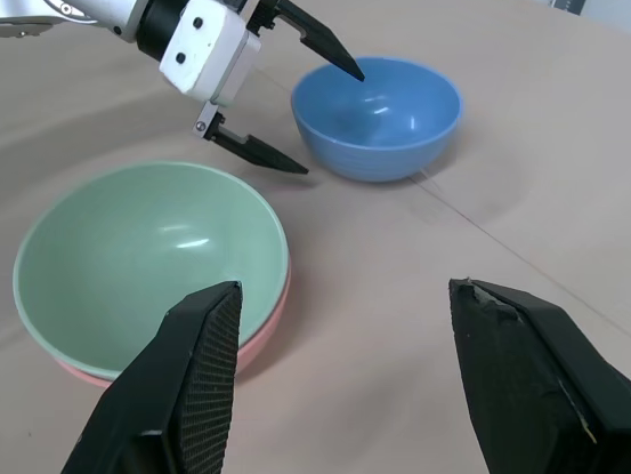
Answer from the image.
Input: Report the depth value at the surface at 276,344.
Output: 0.272 meters.
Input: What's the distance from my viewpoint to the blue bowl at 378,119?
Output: 0.397 meters.
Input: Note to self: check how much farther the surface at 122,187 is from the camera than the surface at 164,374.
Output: 0.191 meters.
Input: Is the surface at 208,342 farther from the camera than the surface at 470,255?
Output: No.
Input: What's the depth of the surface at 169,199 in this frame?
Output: 0.271 meters.
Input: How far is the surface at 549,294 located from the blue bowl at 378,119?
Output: 0.199 meters.
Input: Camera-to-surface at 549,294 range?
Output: 0.305 meters.
